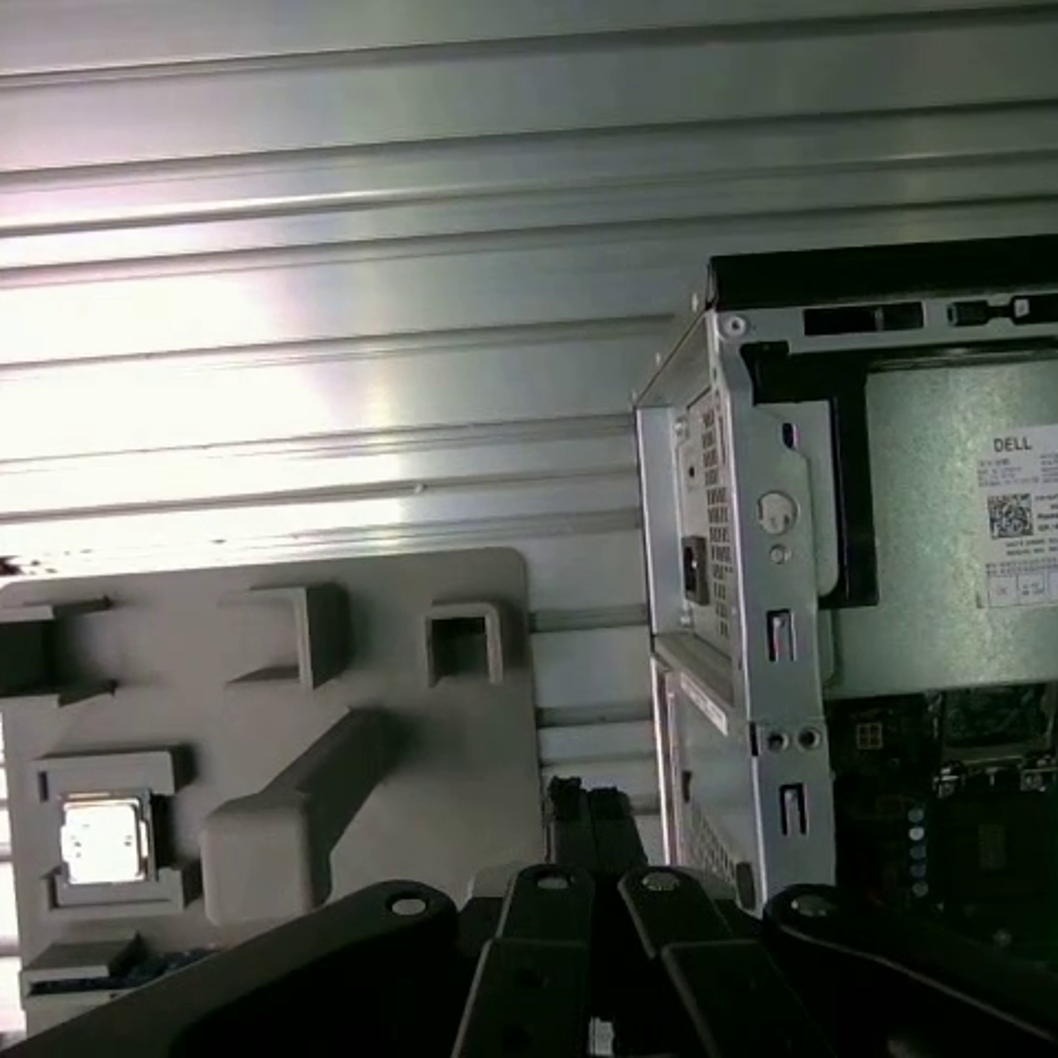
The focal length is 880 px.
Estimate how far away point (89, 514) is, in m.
0.364
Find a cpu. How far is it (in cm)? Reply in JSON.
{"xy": [104, 843], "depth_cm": 34.4}
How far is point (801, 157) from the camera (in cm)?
36.0
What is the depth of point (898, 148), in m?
0.360
